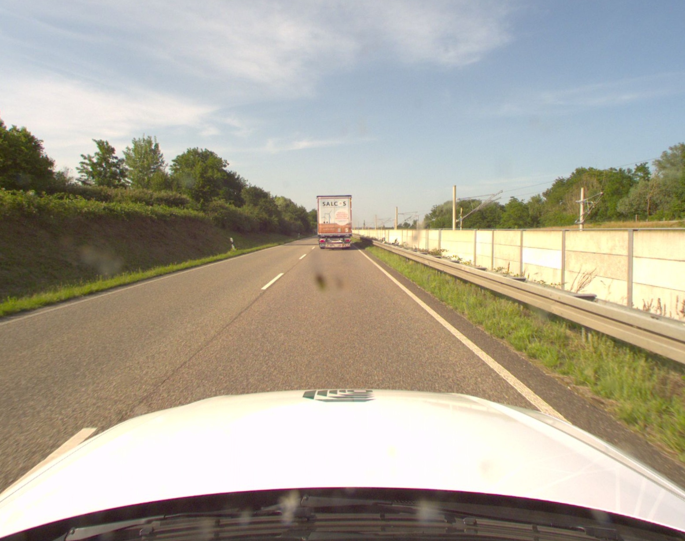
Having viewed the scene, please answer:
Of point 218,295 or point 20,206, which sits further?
point 20,206

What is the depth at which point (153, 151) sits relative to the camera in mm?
67603

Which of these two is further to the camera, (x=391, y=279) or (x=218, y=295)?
(x=391, y=279)

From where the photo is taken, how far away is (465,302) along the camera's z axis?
294 inches

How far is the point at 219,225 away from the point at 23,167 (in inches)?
737

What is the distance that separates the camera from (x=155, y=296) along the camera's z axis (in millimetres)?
9885

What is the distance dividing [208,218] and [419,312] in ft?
121

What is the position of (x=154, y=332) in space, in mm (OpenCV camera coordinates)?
(-2845, 906, 6469)

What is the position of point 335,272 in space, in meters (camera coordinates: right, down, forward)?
(-0.27, 0.02, 15.27)

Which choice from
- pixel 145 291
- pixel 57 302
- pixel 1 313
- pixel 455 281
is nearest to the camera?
pixel 1 313

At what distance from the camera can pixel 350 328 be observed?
261 inches

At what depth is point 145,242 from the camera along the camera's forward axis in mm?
22822

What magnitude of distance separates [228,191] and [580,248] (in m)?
66.9

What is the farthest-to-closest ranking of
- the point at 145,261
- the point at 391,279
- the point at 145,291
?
the point at 145,261 → the point at 391,279 → the point at 145,291

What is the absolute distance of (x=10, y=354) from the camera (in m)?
5.34

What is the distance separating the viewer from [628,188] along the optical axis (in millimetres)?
78316

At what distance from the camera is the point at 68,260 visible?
14.9 metres

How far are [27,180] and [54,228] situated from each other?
1566 centimetres

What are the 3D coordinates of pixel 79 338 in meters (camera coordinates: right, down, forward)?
(-3.74, 0.94, 6.08)

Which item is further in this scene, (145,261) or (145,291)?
(145,261)

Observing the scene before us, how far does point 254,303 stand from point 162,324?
216cm

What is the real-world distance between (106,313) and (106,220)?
16.2 meters

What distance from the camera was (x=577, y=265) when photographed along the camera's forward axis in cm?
2122
